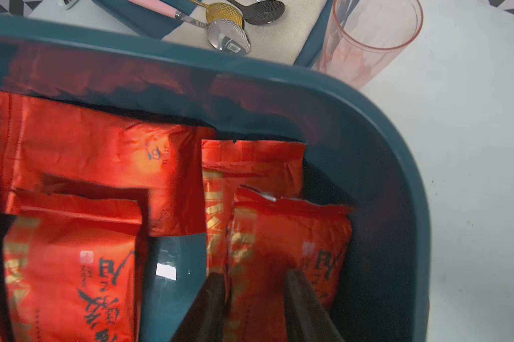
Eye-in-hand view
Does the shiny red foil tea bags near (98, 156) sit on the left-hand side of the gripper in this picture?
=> Yes
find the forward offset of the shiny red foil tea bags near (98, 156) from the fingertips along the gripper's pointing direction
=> 3.0 centimetres in the pointing direction.
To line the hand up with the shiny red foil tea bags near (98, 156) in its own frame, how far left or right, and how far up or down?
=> Shift 6.5 centimetres left and 3.7 centimetres up.
